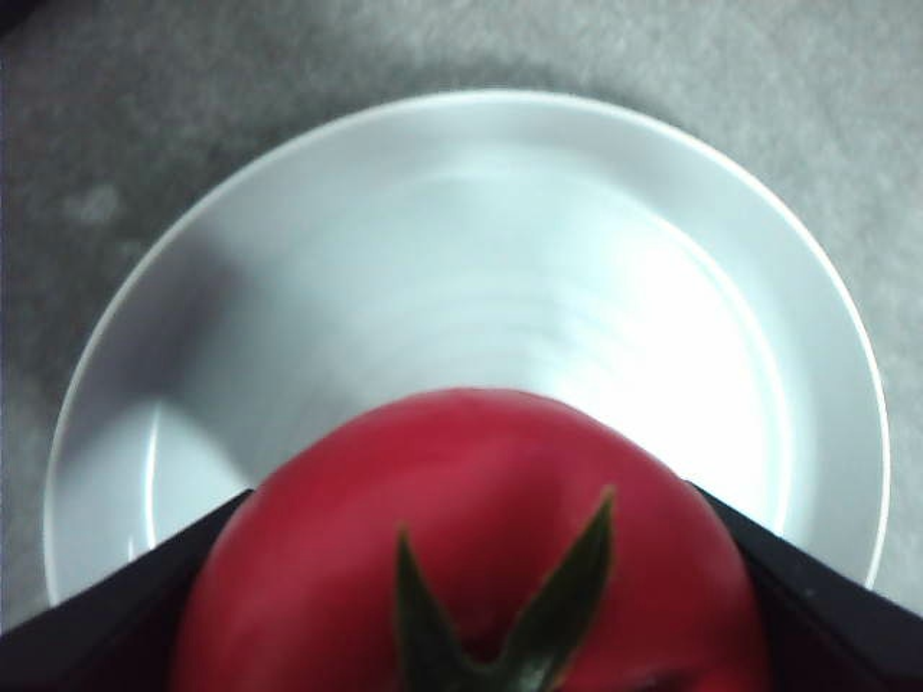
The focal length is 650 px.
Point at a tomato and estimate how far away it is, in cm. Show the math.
Location: (492, 476)
Edges: (470, 389), (470, 653)
Apparent size = 653 - 389 = 264 px
Real size: about 3.2 cm
Depth = focal length * real size / apparent size = 650 * 3.2 / 264 = 7.9 cm
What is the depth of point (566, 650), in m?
0.064
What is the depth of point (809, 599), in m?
0.081
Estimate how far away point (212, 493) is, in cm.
14.6
